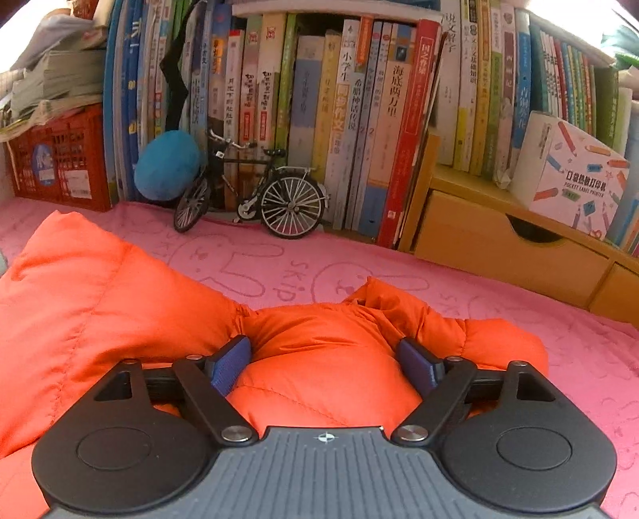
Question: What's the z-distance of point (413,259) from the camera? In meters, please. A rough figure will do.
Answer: About 0.28 m.

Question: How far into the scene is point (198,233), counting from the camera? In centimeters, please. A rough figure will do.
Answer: It's roughly 28 cm from the lens.

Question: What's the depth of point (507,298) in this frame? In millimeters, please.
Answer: I'd say 250 mm.

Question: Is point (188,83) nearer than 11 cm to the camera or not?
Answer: no

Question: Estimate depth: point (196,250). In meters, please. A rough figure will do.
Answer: 0.26 m from the camera.

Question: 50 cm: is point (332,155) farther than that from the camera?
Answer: no

